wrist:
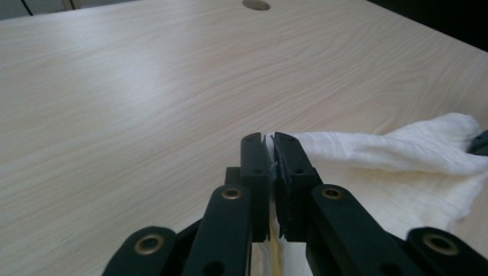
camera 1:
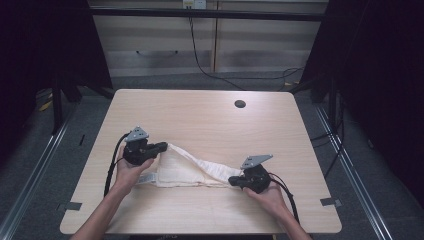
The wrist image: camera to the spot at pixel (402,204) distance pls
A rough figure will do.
193 millimetres

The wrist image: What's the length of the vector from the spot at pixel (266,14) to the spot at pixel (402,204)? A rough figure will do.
338 millimetres

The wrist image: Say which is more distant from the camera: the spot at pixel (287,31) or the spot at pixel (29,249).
the spot at pixel (287,31)

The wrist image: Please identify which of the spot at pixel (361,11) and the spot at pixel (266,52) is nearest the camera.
the spot at pixel (266,52)

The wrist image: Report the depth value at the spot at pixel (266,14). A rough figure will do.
401 millimetres

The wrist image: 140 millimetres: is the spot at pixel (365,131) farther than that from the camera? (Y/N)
Y

